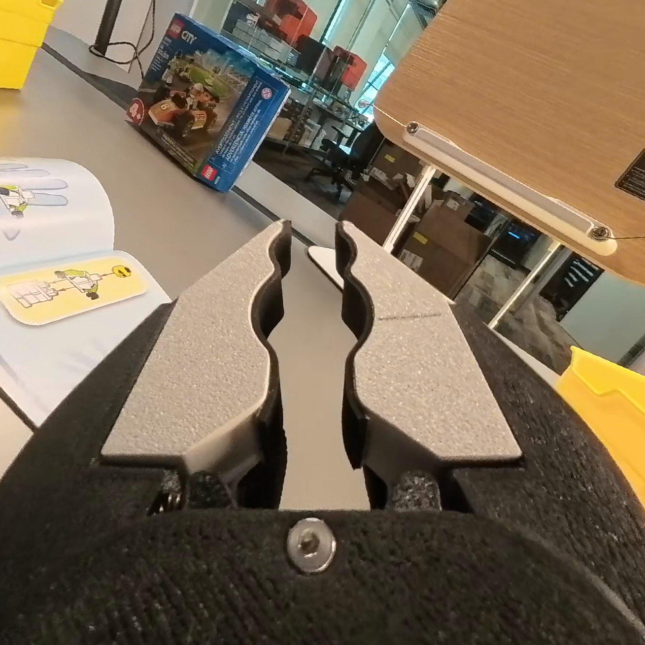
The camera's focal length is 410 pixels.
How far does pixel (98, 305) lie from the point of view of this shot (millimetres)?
213 mm.
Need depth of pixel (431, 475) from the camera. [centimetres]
Pixel (431, 475) sits about 6.8 cm away.
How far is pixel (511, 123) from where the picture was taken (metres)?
That's 0.365 m.
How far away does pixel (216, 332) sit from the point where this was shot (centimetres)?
Roughly 8.9 cm from the viewpoint.
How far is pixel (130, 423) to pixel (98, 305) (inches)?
Straight line: 6.6 in.
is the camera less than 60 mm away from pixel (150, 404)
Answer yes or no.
No.
